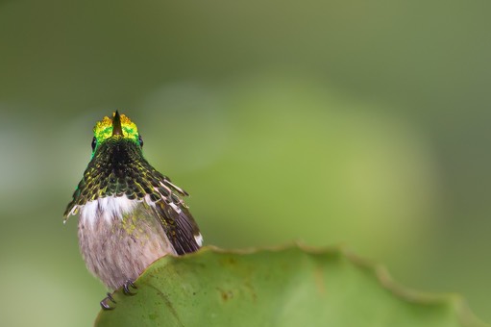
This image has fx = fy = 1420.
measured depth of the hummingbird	346 mm
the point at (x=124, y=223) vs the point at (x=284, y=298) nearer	the point at (x=284, y=298)
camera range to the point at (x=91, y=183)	353 mm
